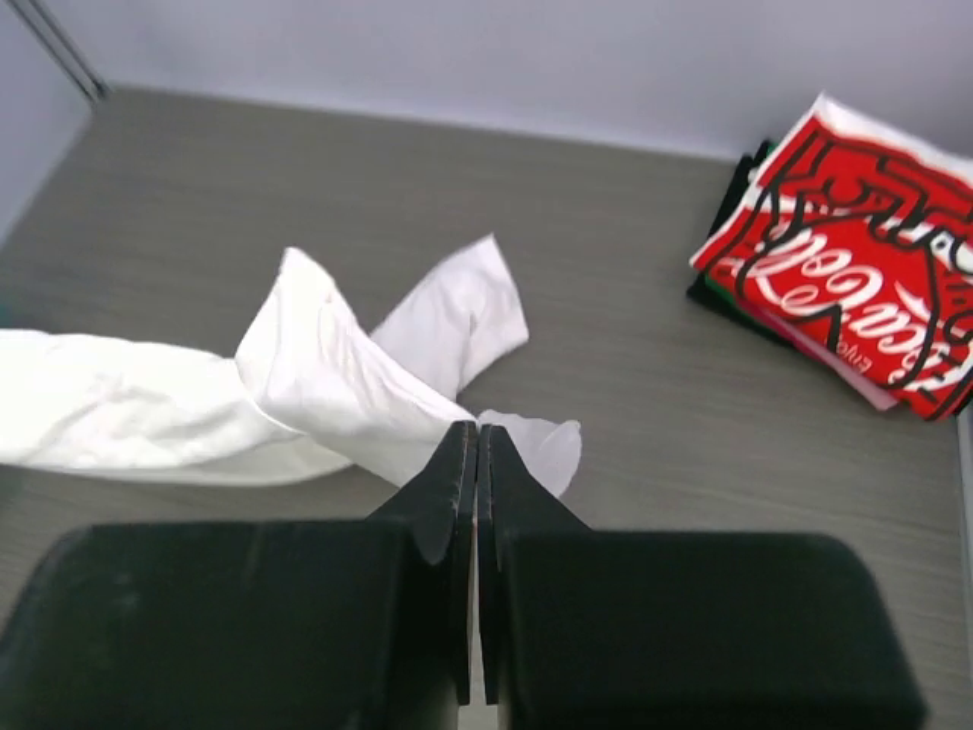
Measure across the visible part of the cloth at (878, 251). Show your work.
Physical size: about 20.8 cm
Edges: (820, 344), (942, 152)
Size in the image = sqrt((942 - 820)^2 + (344 - 152)^2) = 227 px
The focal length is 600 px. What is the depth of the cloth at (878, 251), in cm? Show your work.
Depth = focal length * physical size / size in the image = 600 * 20.8 / 227 = 55.0 cm
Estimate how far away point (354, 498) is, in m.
0.573
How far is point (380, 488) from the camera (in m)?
0.574
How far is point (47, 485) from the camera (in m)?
0.600
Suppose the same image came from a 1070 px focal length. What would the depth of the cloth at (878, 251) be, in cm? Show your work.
Depth = focal length * physical size / size in the image = 1070 * 20.8 / 227 = 98.0 cm
